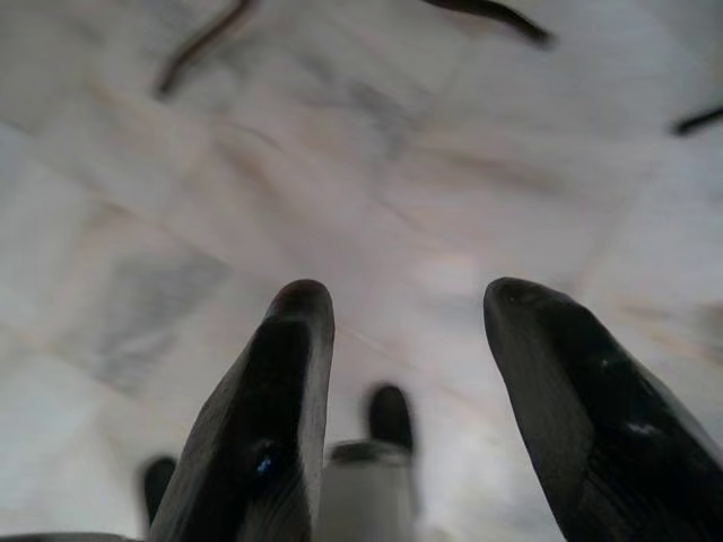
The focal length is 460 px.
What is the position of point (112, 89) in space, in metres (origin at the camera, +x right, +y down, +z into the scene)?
(-0.459, -0.325, 0.826)

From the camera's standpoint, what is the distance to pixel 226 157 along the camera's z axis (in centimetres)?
77.7

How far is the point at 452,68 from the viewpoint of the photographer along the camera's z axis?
2.578 ft

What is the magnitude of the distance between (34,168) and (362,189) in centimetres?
60.0

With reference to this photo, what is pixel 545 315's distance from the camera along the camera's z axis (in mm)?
75

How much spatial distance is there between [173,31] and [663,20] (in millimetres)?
884

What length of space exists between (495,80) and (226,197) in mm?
501

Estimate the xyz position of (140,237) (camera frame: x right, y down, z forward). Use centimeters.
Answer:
(-37.8, -5.1, 76.9)

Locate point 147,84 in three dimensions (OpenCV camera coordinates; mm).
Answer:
(-392, -332, 820)

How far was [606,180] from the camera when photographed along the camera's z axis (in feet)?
2.53

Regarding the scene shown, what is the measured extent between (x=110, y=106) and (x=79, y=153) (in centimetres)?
10.0

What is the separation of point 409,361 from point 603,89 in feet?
1.93

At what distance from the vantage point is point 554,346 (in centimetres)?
6.9

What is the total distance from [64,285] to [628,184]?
968 mm

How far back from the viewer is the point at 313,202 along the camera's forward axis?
74.0 centimetres

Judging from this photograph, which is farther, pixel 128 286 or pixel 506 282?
pixel 128 286

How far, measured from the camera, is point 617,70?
0.80m

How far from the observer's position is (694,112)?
0.79m

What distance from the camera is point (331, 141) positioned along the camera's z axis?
0.76 metres
